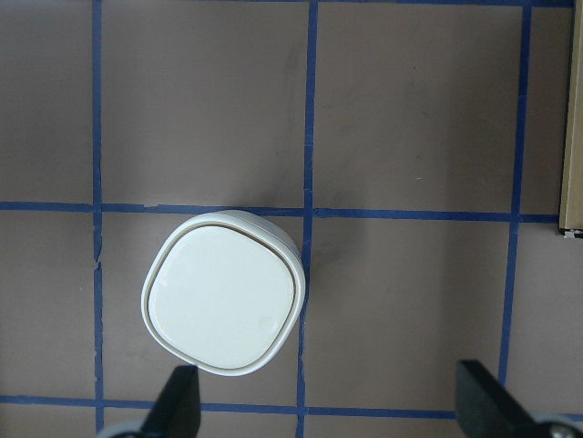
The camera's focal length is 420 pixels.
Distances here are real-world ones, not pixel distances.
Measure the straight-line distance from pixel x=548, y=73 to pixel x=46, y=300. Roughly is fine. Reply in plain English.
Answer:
Looks like 63 centimetres.
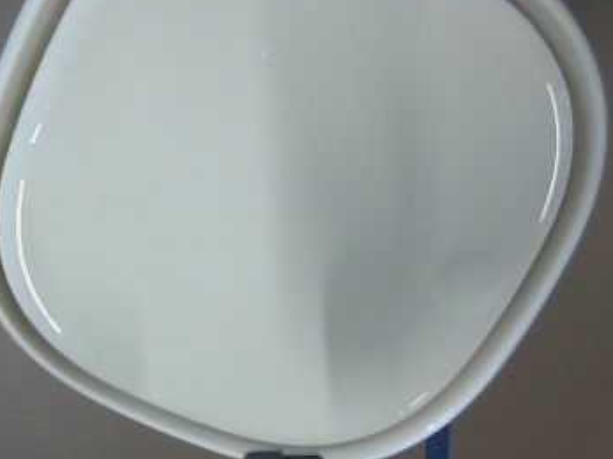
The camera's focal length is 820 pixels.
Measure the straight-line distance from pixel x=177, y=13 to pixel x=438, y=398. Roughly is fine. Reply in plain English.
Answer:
Looks like 10 centimetres.
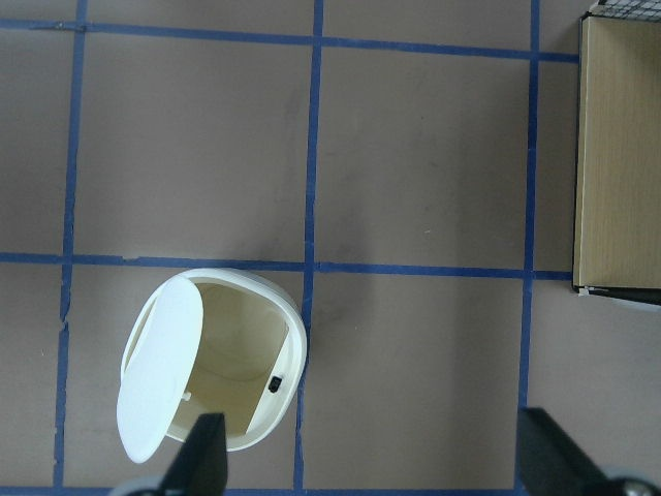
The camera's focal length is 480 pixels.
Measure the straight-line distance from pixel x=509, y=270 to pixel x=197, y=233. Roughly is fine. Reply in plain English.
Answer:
Looks like 33 centimetres.
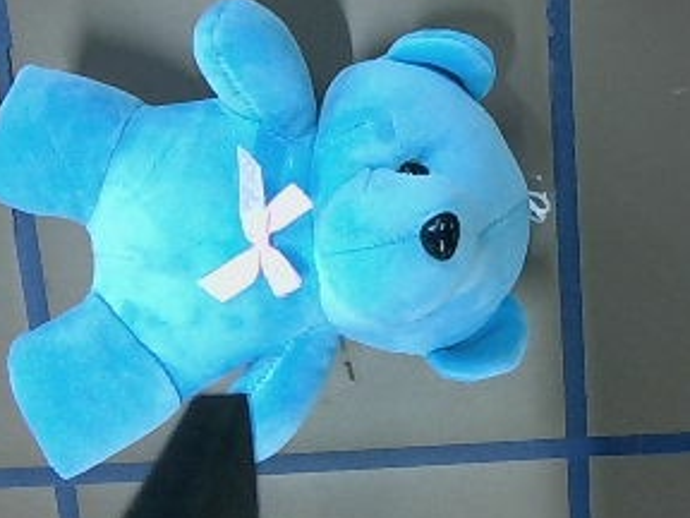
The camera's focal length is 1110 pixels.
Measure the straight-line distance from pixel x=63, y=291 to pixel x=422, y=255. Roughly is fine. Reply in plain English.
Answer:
Looks like 18 centimetres.
